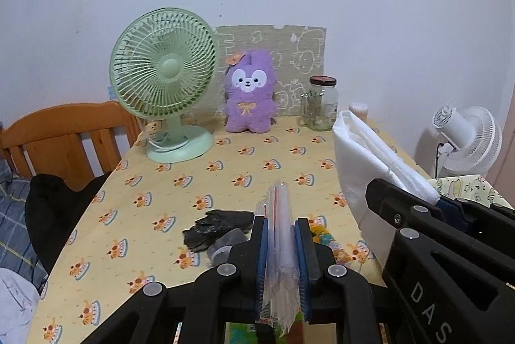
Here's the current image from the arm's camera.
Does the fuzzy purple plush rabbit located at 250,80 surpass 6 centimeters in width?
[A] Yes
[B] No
A
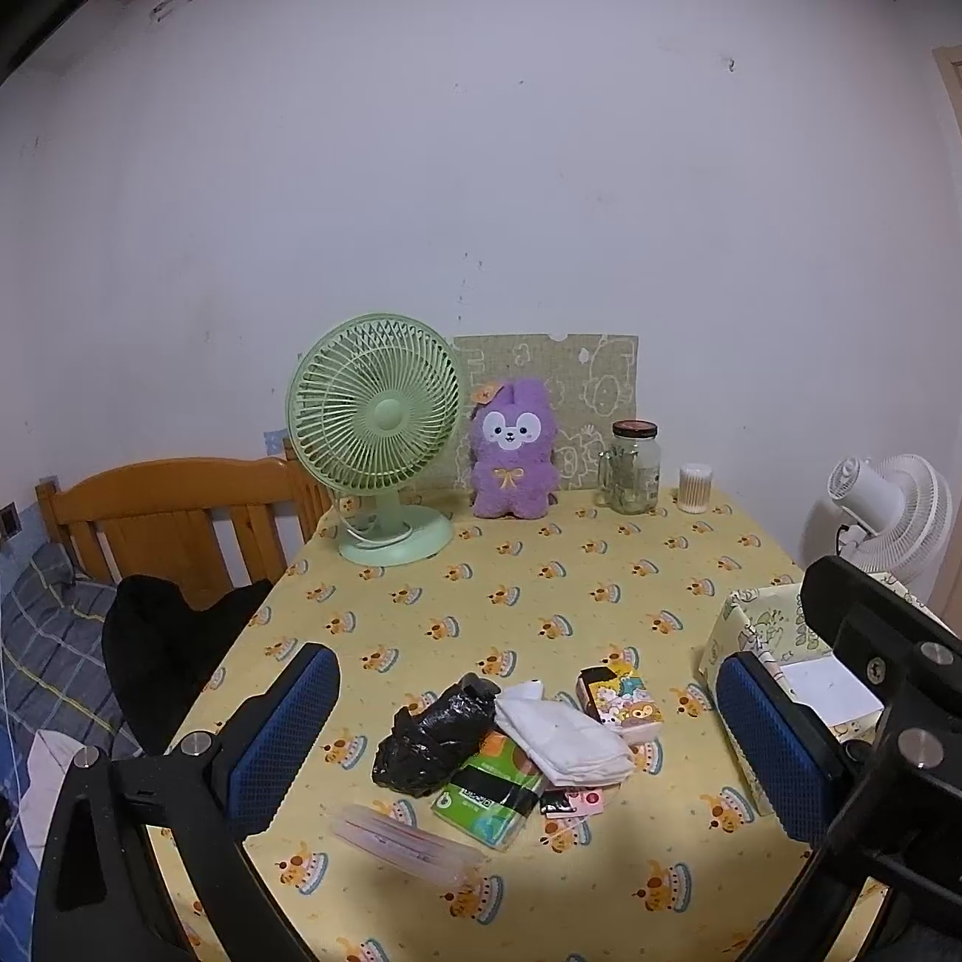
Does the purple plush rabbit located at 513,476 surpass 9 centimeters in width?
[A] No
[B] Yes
B
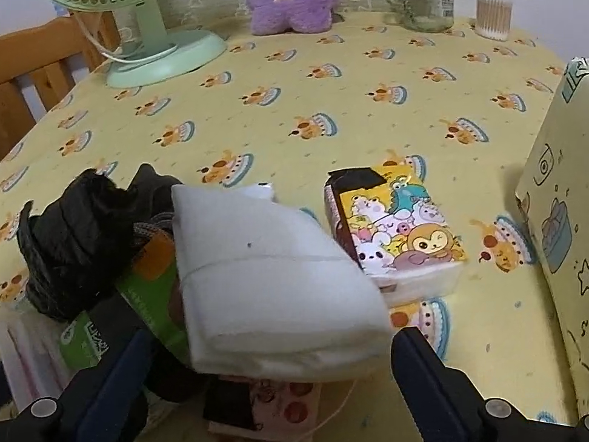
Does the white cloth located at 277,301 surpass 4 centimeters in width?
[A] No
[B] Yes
B
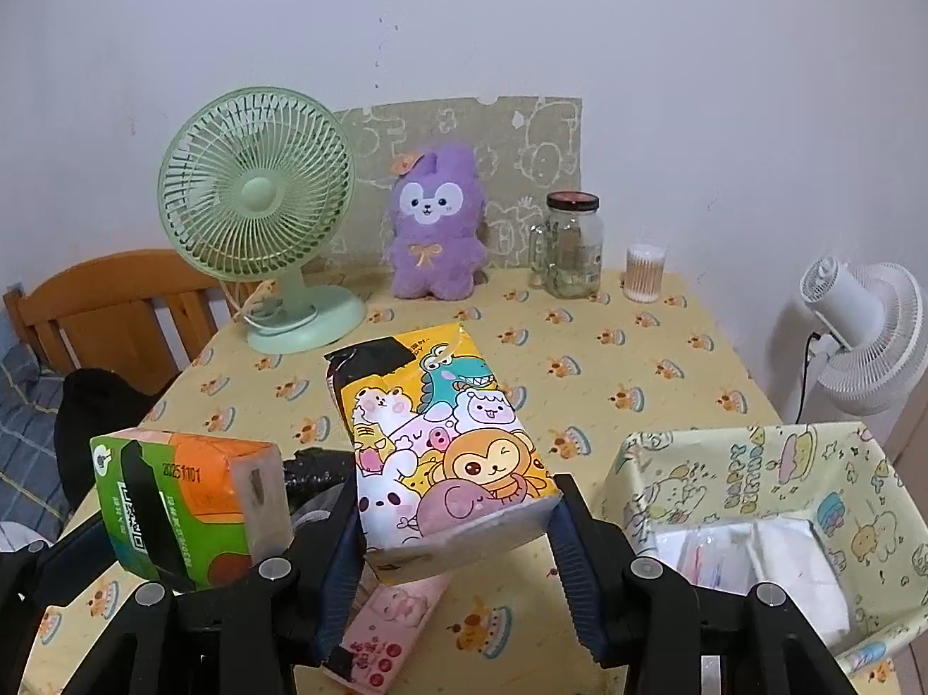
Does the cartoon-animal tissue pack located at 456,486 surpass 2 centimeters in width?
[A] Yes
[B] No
A
